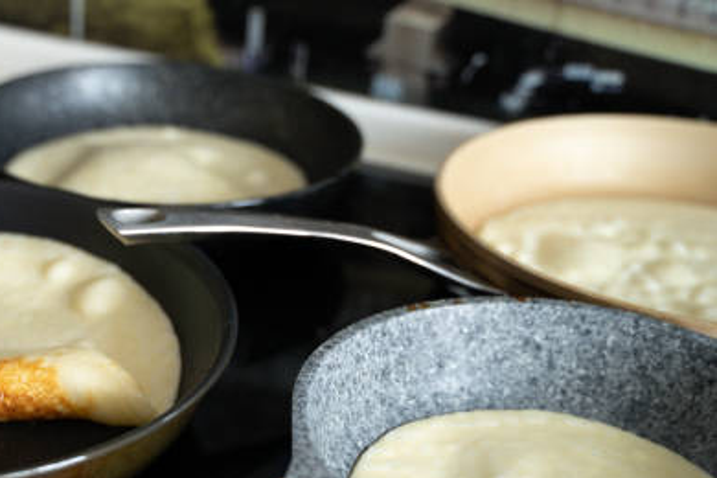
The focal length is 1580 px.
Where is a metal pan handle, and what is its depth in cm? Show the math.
Pixel: (276, 227)
Endpoints: (96, 212), (500, 293)
Size in the image = sqrt((500 - 96)^2 + (293 - 212)^2) = 412 px
True size: about 17.7 cm
Distance from the camera = focal length * true size / size in the image = 1580 * 17.7 / 412 = 67.9 cm
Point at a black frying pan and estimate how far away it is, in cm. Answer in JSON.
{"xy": [76, 113], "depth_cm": 92.6}
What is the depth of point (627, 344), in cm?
63.6
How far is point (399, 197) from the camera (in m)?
0.87
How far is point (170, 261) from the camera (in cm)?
70.3
